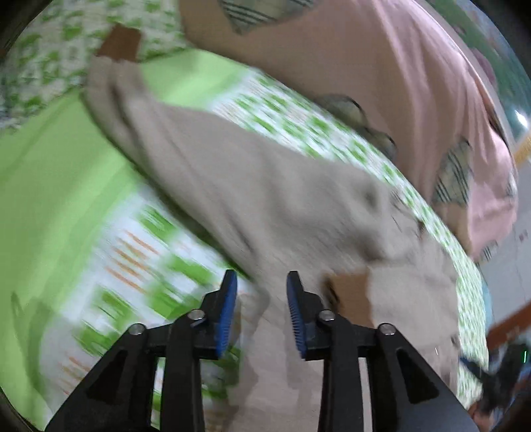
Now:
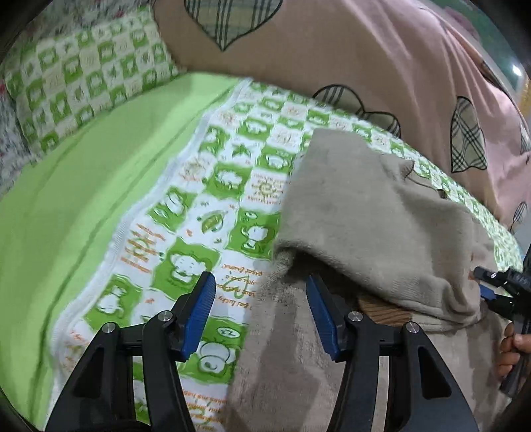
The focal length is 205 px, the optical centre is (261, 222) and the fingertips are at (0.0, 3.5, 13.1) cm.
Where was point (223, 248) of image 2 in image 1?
[216, 266]
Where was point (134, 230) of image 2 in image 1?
[121, 237]
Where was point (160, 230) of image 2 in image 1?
[150, 240]
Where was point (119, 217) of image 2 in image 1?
[103, 219]
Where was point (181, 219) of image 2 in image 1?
[173, 230]
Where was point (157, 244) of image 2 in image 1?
[147, 257]
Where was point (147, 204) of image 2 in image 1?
[136, 206]
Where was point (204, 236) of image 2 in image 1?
[196, 252]
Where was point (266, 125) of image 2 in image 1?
[268, 126]
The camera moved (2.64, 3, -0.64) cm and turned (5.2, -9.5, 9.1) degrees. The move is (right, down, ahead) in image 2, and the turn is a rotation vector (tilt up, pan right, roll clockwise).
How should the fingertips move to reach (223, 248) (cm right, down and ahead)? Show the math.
Same point in image 1: (216, 266)
Lens distortion: small
Without the rotation = (216, 266) rotated by (-5.2, 9.5, -9.1) degrees = (259, 289)
Parallax in y = 289 - 248 = 41 px
Pixels from centre = 289 - 222 = 67 px
Depth = (focal length * move down - pixels from centre * move ahead) / parallax = (205 * 3 - 67 * (-0.64)) / 41 = (615 - (-42.88)) / 41 = 657.88 / 41 = 16.0 cm
Right of the camera = (x - centre x) * depth / focal length = (223 - 261) * 16.0 / 205 = -3.0 cm
Down from the camera = (y - centre y) * depth / focal length = (248 - 222) * 16.0 / 205 = 2.0 cm
Offset = (right, down, depth) - fingertips = (-3.0, 2.0, 16.0) - (0.0, 3.5, 13.1) = (-3.0, -1.5, 2.9) cm
Between the fingers? no
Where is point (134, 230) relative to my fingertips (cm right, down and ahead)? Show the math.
Same point in image 1: (121, 237)
Lens distortion: too large to triangulate
Depth ~ 14.2 cm
Right of the camera ~ -10.2 cm
Down from the camera ~ 0.6 cm
Offset = (right, down, depth) - fingertips = (-10.2, 0.6, 14.2) - (0.0, 3.5, 13.1) = (-10.2, -2.9, 1.1) cm
Between the fingers? no
